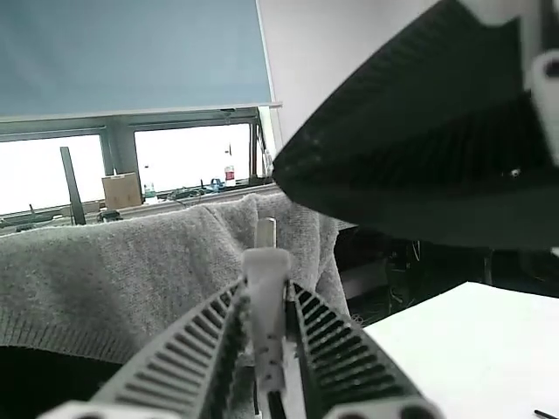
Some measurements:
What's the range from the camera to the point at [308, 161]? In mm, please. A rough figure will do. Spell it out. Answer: One hundred one millimetres
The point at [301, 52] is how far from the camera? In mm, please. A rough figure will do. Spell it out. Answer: Two thousand one hundred fifty-nine millimetres
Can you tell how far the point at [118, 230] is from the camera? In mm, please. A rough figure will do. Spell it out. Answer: Three hundred seventy millimetres
